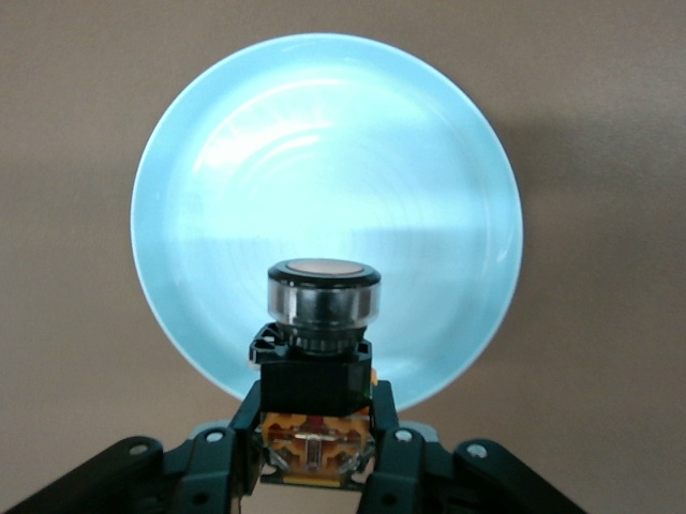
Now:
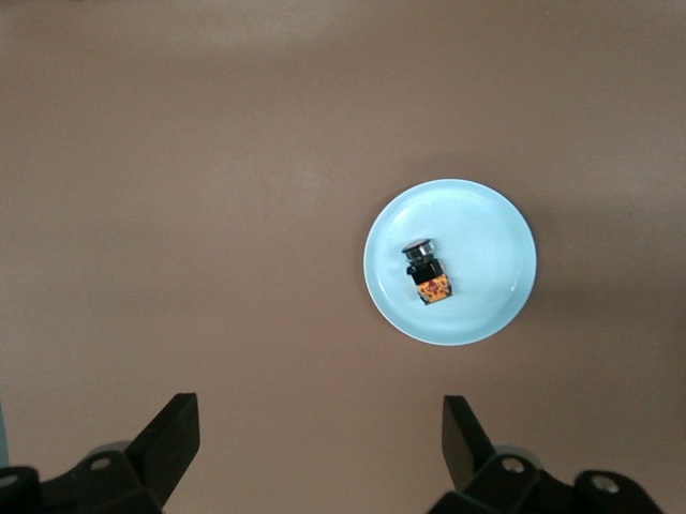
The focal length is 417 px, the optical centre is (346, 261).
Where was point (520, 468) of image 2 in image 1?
on the gripper
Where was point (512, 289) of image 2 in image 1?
[471, 299]
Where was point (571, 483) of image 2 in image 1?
on the gripper
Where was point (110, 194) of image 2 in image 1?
out of view
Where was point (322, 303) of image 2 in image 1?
[90, 332]
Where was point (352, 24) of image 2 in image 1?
out of view
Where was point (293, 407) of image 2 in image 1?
out of view
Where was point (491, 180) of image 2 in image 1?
[422, 47]
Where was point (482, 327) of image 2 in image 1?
[409, 376]
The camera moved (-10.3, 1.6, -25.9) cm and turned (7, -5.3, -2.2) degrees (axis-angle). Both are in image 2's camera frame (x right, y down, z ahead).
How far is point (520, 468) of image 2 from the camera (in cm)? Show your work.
Same point in image 1: it moves with the camera, so can't triangulate
Depth by eye ~ 10.2 cm
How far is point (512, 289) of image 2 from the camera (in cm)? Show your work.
Same point in image 1: (471, 299)
Lens distortion: small
Corrected for the turn = (471, 299) rotated by (-7, 5.3, 2.2) degrees = (515, 359)
Shift in y = 359 - 289 = 70 px
Pixels from centre = 359 - 261 = 98 px
Depth = (focal length * move down - pixels from centre * move ahead) / shift = (417 * 1.6 - 98 * (-25.9)) / 70 = (667.2 - (-2538.2)) / 70 = 3205.4 / 70 = 45.8 cm
